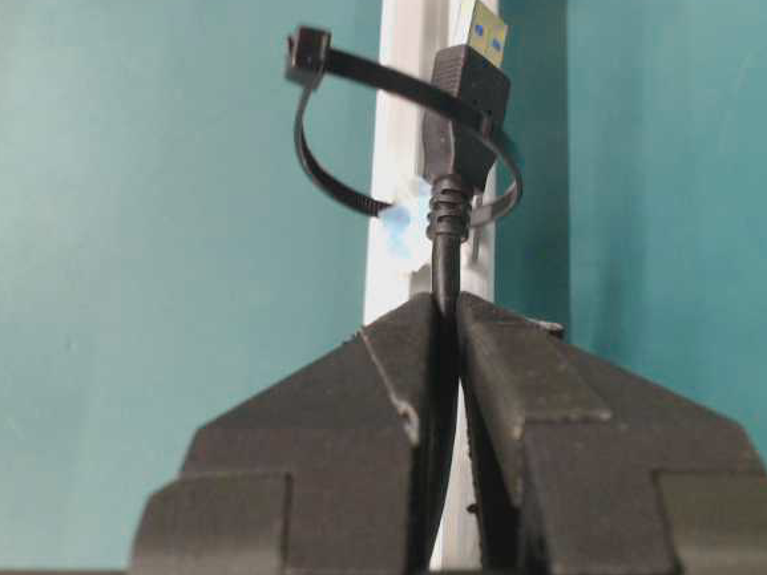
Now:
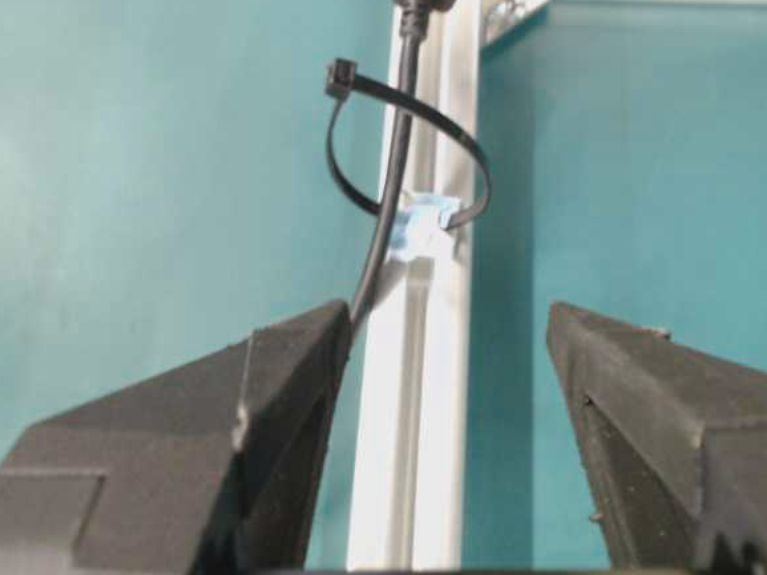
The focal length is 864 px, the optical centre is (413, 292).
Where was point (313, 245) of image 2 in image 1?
[290, 231]
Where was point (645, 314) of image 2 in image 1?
[714, 322]
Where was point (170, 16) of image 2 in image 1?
out of view
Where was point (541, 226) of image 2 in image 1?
[580, 204]
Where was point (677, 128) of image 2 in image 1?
[753, 69]
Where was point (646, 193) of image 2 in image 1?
[714, 158]
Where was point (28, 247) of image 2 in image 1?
out of view
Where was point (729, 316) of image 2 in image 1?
out of view
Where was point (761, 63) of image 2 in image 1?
out of view
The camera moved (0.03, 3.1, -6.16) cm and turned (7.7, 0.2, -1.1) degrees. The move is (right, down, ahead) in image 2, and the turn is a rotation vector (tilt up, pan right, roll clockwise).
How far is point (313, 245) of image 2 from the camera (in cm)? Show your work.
Same point in image 1: (290, 231)
Lens distortion: small
Corrected for the turn = (290, 231) rotated by (-7.7, -0.2, 1.1) degrees = (287, 345)
Disparity in y = 345 − 245 = 100 px
Pixels from centre = 345 − 292 = 53 px
Depth = (focal length × move down − pixels from centre × move ahead) / disparity = (864 × 3.1 − 53 × (-6.16)) / 100 = (2678.4 − (-326.48)) / 100 = 3004.88 / 100 = 30.0 cm
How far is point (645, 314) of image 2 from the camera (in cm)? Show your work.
Same point in image 1: (714, 322)
Lens distortion: small
Corrected for the turn = (714, 322) rotated by (-7.7, -0.2, 1.1) degrees = (713, 445)
Disparity in y = 445 − 314 = 131 px
Pixels from centre = 445 − 292 = 153 px
Depth = (focal length × move down − pixels from centre × move ahead) / disparity = (864 × 3.1 − 153 × (-6.16)) / 131 = (2678.4 − (-942.48)) / 131 = 3620.88 / 131 = 27.6 cm
